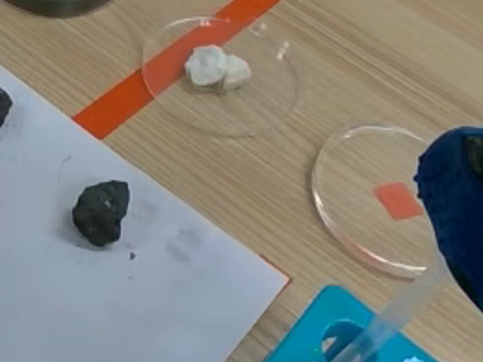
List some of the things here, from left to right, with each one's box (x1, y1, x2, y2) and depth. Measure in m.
dark rock: [72, 180, 130, 247], 0.318 m
clear petri dish: [141, 17, 301, 137], 0.412 m
white rock: [186, 45, 227, 87], 0.400 m
white rock: [221, 54, 253, 91], 0.400 m
clear petri dish: [312, 124, 438, 278], 0.384 m
orange tape strip: [375, 182, 424, 221], 0.377 m

